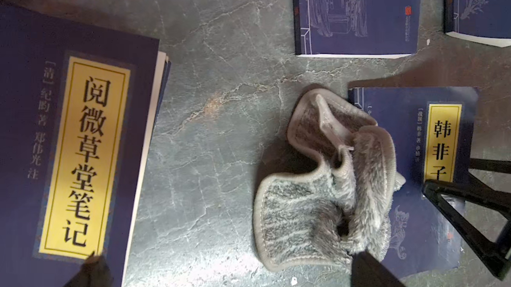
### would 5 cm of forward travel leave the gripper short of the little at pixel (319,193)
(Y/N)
Y

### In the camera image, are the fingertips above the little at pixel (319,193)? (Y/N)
N

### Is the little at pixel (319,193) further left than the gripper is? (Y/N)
N

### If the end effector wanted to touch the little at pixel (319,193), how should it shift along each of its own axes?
right by 7.6 cm, down by 7.3 cm, forward by 11.7 cm

